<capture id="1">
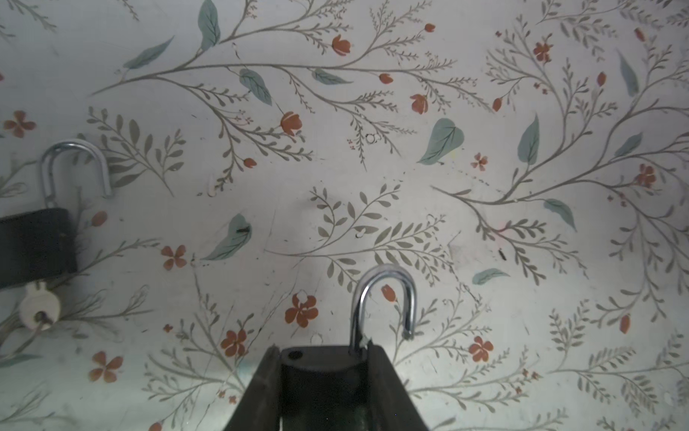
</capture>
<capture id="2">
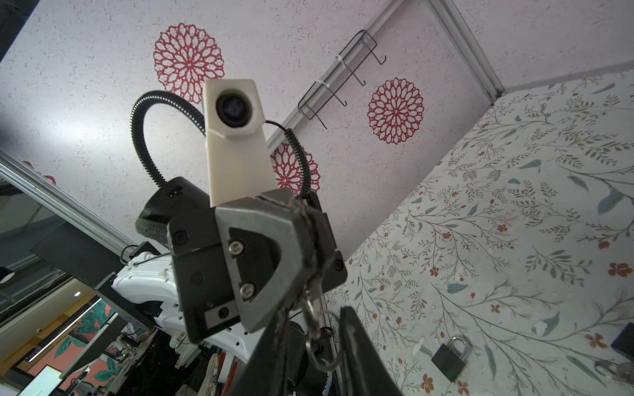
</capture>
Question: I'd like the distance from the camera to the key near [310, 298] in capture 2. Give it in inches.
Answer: ~3.4 in

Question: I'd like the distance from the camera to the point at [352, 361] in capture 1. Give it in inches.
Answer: ~3.5 in

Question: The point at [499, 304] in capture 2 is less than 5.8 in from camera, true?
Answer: no

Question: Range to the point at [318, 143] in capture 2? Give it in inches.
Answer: ~25.1 in

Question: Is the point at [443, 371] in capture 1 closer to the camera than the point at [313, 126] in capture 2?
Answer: yes

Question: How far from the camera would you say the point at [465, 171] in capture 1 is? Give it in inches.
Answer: ~6.2 in

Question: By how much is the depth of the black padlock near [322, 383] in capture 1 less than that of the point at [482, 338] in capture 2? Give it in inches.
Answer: 8.1 in

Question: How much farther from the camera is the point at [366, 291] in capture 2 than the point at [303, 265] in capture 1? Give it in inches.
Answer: 14.5 in

